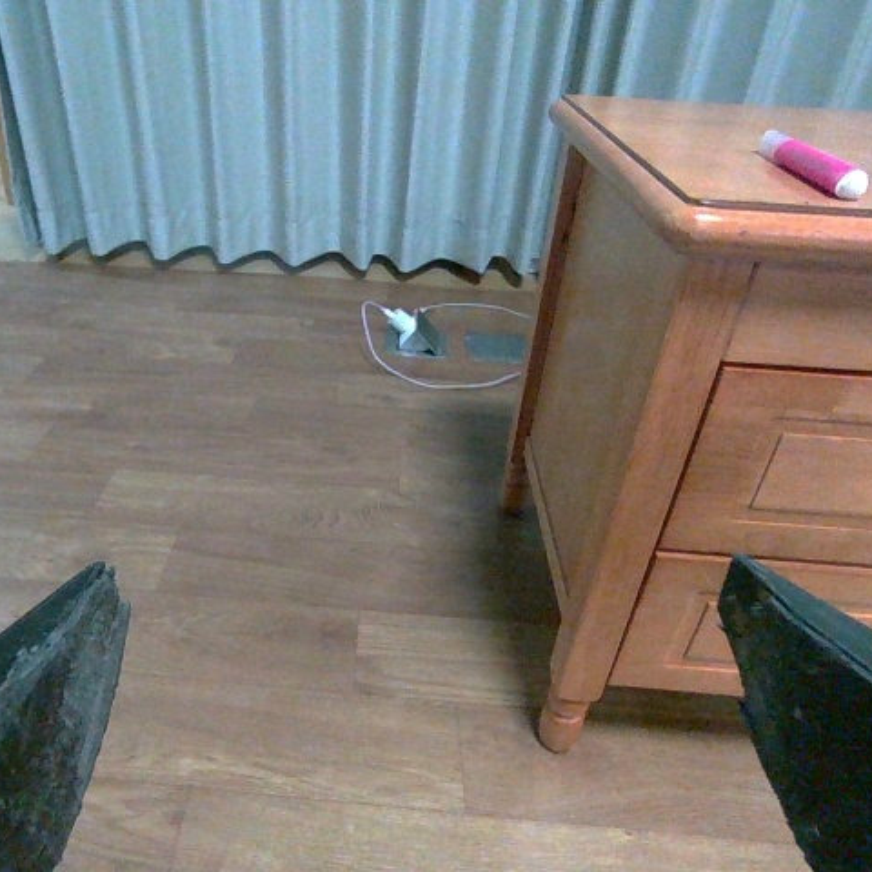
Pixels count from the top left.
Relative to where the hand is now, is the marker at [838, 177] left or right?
Right
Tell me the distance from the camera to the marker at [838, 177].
39.5 cm
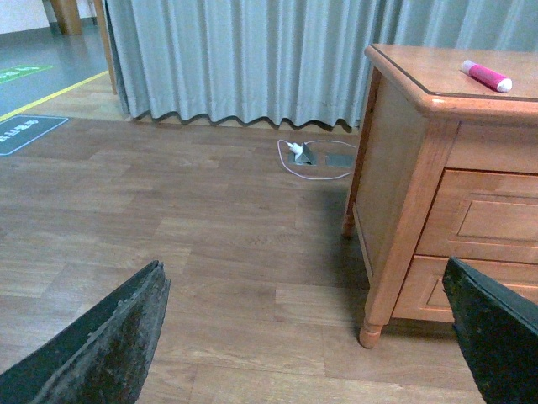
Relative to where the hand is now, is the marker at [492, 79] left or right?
Right
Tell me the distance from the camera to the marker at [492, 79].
41.0 cm
